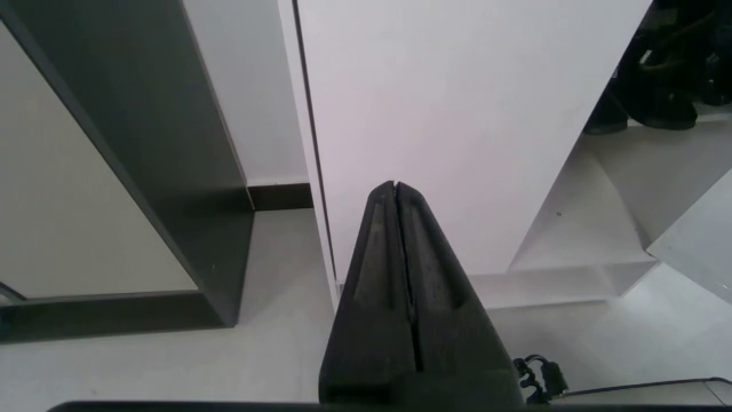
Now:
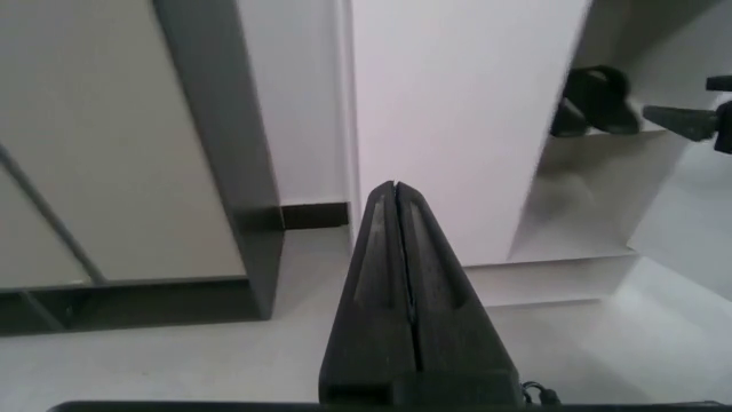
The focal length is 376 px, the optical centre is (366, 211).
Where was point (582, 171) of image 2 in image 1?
[602, 153]
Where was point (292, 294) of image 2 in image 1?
[261, 292]
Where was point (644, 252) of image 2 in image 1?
[669, 262]
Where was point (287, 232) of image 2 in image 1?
[257, 214]
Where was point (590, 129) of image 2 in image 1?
[628, 123]
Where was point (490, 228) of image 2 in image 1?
[490, 242]
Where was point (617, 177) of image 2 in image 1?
[646, 170]
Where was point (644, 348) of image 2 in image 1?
[651, 357]
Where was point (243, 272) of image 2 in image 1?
[194, 285]
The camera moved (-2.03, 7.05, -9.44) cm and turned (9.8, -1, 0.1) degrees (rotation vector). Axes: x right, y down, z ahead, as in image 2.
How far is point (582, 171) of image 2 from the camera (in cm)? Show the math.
In image 1: (602, 153)
Lens distortion: small
Corrected for the turn = (602, 153) rotated by (-9.8, 1, -0.1) degrees = (608, 217)
Parallax in y = 217 - 171 = 46 px
Pixels from centre = 217 - 211 = 6 px
Depth = (focal length × move down - pixels from centre × move ahead) / parallax = (376 × 7.05 - 6 × (-9.44)) / 46 = (2650.8 - (-56.64)) / 46 = 2707.44 / 46 = 58.9 cm
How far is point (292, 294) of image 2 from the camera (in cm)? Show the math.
In image 1: (261, 292)
Lens distortion: small
Corrected for the turn = (261, 292) rotated by (-9.8, 1, -0.1) degrees = (263, 362)
Parallax in y = 362 - 294 = 68 px
Pixels from centre = 362 - 211 = 151 px
Depth = (focal length × move down - pixels from centre × move ahead) / parallax = (376 × 7.05 - 151 × (-9.44)) / 68 = (2650.8 - (-1425.44)) / 68 = 4076.24 / 68 = 59.9 cm
